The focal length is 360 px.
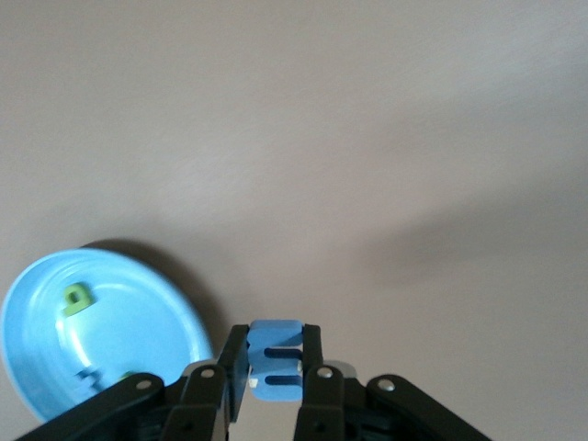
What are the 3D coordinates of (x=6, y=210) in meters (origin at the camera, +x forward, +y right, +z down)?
(0.315, -0.259, -0.012)

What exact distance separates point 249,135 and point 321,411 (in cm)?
21.2

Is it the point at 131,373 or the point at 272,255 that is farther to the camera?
the point at 131,373

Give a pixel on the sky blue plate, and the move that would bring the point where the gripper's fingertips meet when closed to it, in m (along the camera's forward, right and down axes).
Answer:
(138, 322), offset (0.147, -0.129, 0.024)

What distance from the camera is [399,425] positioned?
9.9 cm

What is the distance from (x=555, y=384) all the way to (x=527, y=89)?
0.711ft

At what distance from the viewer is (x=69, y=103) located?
28.3cm

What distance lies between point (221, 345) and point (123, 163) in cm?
17.3

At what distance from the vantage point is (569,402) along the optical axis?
26.8 centimetres

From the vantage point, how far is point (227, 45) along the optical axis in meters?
0.254

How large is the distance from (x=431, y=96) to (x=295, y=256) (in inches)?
5.91

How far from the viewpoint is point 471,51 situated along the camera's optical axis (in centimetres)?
23.0

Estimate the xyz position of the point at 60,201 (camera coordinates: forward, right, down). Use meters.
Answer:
(0.304, -0.204, -0.020)

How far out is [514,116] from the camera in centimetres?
23.4

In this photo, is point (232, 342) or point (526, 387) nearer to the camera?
point (232, 342)

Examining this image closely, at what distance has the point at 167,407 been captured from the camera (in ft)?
0.353

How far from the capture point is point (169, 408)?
0.351 ft

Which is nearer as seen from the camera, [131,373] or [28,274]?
[28,274]
